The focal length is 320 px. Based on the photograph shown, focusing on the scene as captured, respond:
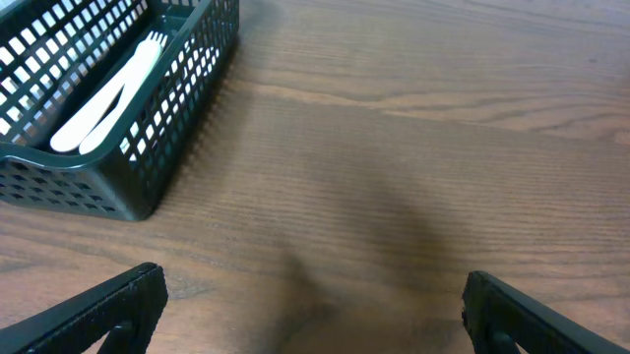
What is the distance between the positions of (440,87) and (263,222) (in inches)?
9.26

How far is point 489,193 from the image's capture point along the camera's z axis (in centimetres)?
25.4

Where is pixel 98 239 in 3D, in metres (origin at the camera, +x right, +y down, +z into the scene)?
(-0.141, 0.042, 0.210)

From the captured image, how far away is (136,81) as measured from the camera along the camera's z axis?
0.284 m

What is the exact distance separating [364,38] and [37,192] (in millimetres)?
342

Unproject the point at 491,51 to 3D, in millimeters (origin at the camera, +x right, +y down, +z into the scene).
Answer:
(216, -149, 381)

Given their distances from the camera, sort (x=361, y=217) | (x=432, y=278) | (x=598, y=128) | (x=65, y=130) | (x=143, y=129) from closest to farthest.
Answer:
(x=143, y=129) → (x=432, y=278) → (x=361, y=217) → (x=65, y=130) → (x=598, y=128)

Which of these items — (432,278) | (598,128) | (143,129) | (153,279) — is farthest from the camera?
(598,128)

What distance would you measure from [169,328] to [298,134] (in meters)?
0.173

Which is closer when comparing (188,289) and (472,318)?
(472,318)

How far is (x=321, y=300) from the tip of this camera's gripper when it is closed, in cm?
11.1

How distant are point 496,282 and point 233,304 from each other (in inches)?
6.04

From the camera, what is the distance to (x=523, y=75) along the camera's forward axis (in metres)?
0.355

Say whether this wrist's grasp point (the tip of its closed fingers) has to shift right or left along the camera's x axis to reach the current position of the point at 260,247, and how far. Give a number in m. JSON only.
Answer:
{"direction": "left", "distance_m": 0.035}

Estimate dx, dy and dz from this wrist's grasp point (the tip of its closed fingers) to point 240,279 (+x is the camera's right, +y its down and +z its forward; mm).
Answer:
(-45, 31, 106)

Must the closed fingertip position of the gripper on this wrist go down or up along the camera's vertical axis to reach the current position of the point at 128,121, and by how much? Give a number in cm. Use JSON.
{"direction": "up", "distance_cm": 6.4}

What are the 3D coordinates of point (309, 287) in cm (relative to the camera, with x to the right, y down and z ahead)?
(-0.2, 7.1, 20.1)

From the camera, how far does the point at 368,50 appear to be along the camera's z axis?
36.3 cm

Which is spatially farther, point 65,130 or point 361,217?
point 65,130

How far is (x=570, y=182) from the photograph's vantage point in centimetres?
26.7

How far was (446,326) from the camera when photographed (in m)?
0.192

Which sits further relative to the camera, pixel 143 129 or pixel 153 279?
pixel 143 129

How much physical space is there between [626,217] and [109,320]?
34.2 cm

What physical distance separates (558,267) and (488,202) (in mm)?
62

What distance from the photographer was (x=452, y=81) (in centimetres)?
34.0

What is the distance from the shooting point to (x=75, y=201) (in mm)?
191

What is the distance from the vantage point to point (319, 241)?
0.220 m
